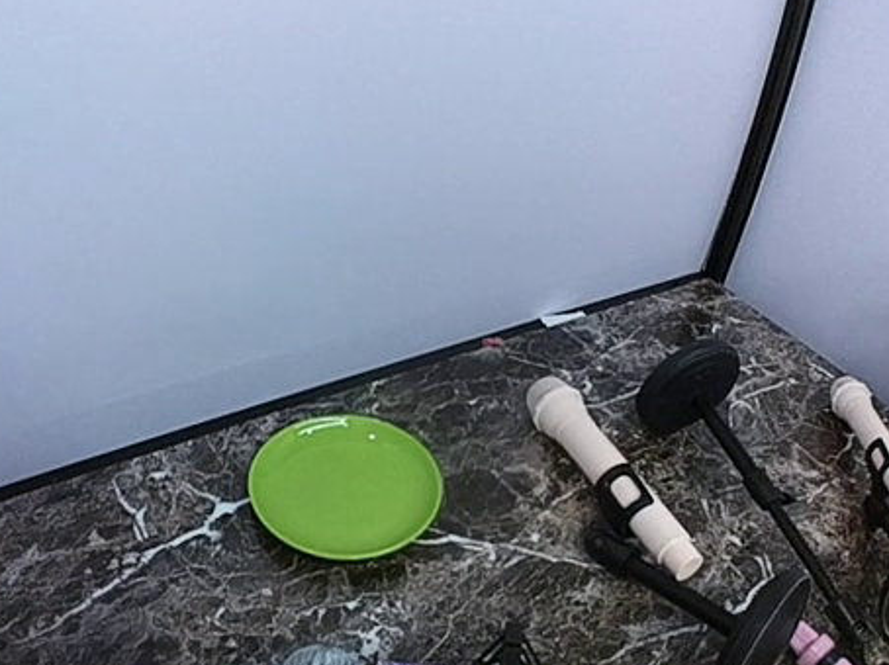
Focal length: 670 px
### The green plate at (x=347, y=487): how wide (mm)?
151mm.

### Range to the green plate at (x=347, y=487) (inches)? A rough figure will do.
21in.

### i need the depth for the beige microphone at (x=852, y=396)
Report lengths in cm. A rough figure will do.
65cm.

